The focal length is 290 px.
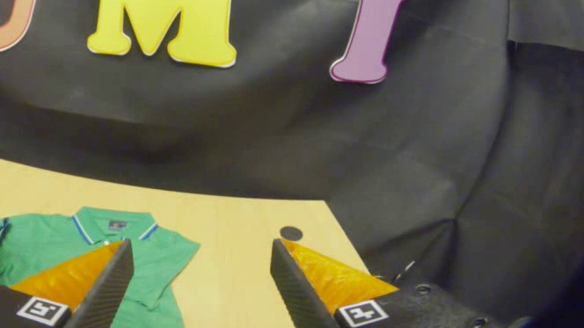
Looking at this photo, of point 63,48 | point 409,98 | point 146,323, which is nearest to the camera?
point 146,323

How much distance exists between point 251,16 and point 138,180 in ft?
1.820

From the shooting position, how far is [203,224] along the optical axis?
587mm

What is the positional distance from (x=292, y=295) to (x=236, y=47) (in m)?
0.556

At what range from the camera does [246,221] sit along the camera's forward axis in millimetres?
646

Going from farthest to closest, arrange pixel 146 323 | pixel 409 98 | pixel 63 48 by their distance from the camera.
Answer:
pixel 409 98, pixel 63 48, pixel 146 323

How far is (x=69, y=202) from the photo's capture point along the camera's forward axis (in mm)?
472

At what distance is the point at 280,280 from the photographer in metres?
0.138

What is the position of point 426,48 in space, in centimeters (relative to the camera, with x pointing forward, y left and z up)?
(61.4, -37.2, 30.3)

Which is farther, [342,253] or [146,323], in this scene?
[342,253]

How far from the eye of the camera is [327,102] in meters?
0.660

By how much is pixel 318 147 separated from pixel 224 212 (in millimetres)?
299

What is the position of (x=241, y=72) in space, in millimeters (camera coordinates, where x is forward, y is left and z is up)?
(570, 104, 223)

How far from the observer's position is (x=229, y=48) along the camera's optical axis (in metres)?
0.536

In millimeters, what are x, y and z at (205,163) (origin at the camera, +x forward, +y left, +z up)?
(686, 217, 0)

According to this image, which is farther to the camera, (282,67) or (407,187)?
(407,187)

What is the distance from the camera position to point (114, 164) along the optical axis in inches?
24.91

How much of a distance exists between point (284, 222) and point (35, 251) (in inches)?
21.54

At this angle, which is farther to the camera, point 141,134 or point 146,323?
point 141,134

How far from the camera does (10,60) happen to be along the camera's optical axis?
38.1cm

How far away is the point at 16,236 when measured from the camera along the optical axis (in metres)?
0.315

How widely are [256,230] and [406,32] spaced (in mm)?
637

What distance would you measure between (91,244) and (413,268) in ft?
2.984
